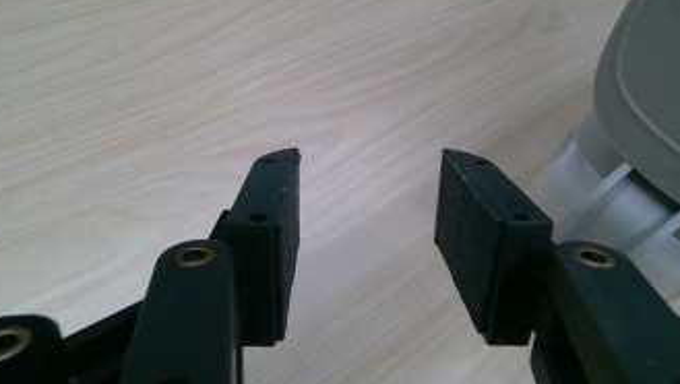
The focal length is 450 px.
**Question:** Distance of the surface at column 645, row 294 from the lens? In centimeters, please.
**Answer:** 6.6

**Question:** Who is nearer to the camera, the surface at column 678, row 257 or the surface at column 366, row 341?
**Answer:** surface at column 678, row 257

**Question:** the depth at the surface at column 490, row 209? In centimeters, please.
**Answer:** 8.4

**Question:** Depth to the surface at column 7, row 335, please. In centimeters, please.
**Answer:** 6.2

